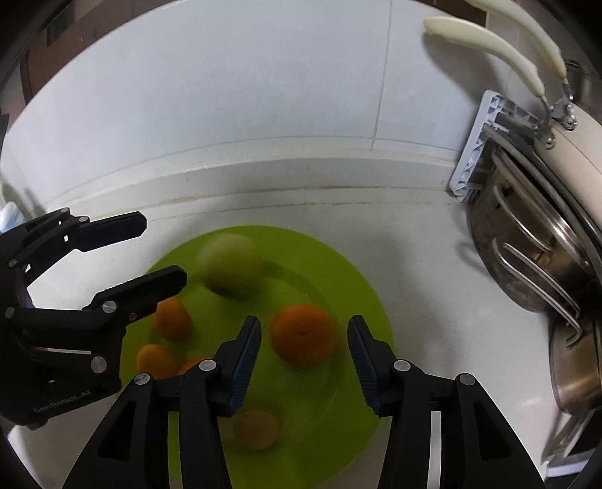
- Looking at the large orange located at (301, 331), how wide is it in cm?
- 4.2 centimetres.
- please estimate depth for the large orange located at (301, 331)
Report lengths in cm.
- 13.6 centimetres.
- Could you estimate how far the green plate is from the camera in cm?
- 12.1 centimetres.
